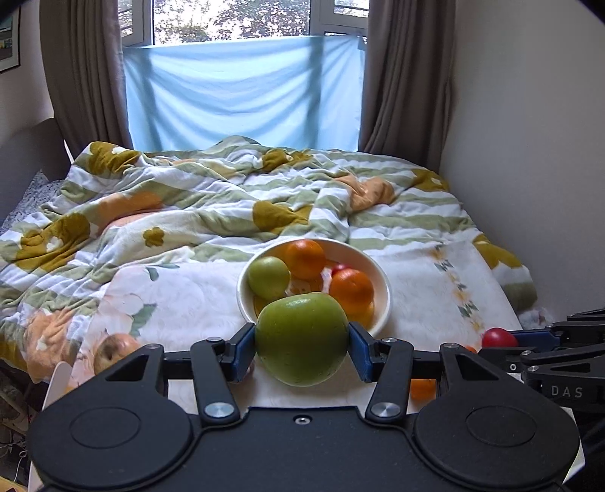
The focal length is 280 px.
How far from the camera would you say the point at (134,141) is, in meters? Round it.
1.29
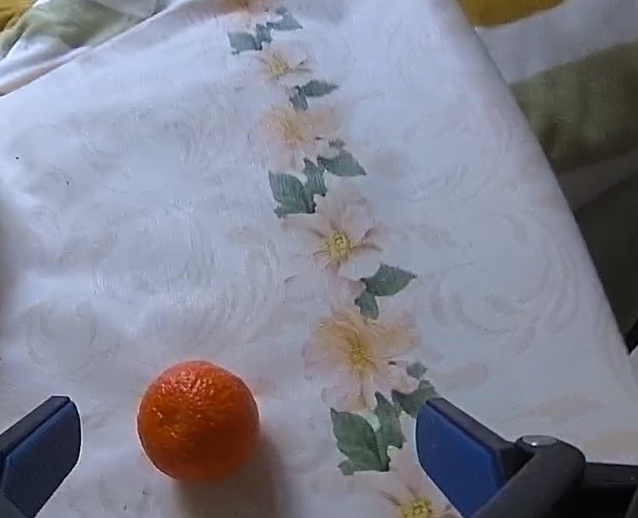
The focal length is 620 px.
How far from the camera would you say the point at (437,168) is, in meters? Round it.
0.23
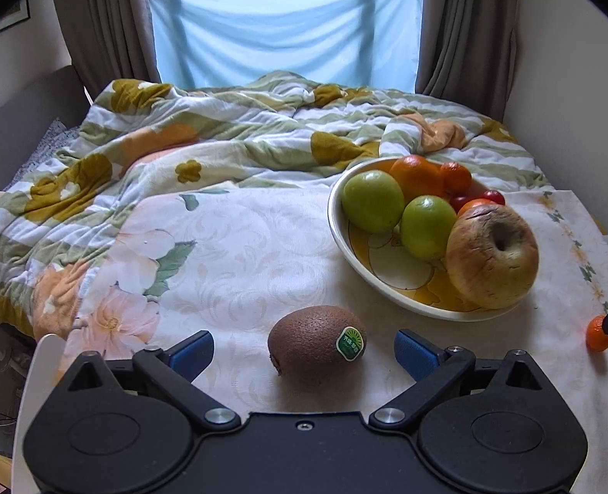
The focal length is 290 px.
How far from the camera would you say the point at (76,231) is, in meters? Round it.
0.56
